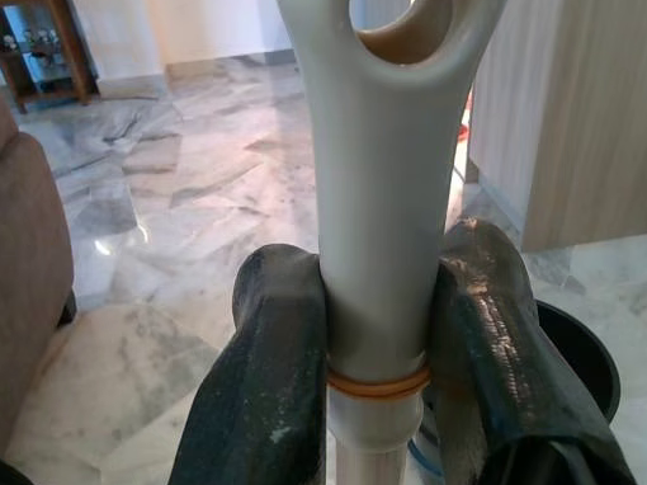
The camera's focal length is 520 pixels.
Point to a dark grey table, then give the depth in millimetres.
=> I can't see the dark grey table here.
Give me the depth of point (198, 342). Measure in millimetres.
=> From the lens, point (198, 342) is about 1165 millimetres away.
Give a pixel on a broom handle, and its distance along the optical axis in millimetres.
=> (376, 220), 74 millimetres
